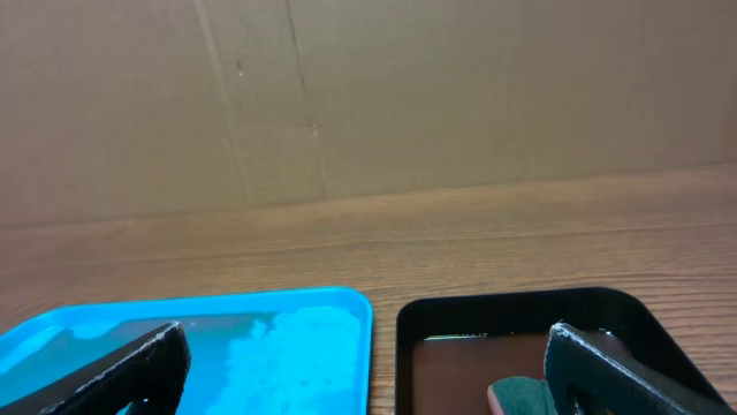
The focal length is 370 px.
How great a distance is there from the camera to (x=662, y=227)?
0.434 meters

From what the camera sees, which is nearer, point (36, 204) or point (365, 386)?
point (365, 386)

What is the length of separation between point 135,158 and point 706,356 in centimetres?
81.3

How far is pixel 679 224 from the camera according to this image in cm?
43.6

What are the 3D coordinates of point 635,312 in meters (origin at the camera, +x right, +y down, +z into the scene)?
(0.207, 0.082, 0.284)

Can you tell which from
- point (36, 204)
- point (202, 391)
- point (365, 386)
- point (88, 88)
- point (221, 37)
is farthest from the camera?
point (36, 204)

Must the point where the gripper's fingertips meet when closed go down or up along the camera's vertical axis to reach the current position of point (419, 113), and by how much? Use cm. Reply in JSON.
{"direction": "up", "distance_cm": 17.9}

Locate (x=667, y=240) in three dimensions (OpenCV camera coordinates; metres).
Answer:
(0.338, 0.038, 0.413)

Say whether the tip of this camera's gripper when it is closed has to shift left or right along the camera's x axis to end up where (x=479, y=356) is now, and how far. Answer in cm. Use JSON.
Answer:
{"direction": "right", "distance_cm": 9.5}

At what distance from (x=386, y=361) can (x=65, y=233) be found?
2.347ft

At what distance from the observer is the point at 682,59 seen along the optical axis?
51.0cm

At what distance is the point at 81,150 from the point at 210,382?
590 mm

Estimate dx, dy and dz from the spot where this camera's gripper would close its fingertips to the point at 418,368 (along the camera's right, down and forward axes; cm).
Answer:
(4.4, 9.9, 21.2)

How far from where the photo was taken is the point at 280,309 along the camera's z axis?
400 mm

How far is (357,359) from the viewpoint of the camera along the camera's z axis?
1.067ft

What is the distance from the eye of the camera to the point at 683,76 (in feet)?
1.700

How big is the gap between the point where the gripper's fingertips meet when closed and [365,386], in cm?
21.8

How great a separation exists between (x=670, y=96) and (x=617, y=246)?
0.279m

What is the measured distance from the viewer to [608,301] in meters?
0.301

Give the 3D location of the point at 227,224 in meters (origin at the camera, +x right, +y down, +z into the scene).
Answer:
(-0.234, 0.031, 0.634)

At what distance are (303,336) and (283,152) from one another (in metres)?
0.362

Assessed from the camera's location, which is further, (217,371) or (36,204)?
(36,204)

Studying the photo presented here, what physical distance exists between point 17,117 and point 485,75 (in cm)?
82.1

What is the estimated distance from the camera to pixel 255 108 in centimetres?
61.4

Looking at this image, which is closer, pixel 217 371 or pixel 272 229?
pixel 217 371

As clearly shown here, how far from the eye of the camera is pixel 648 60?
515mm

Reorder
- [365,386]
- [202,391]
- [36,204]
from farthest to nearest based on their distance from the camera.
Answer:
[36,204], [202,391], [365,386]
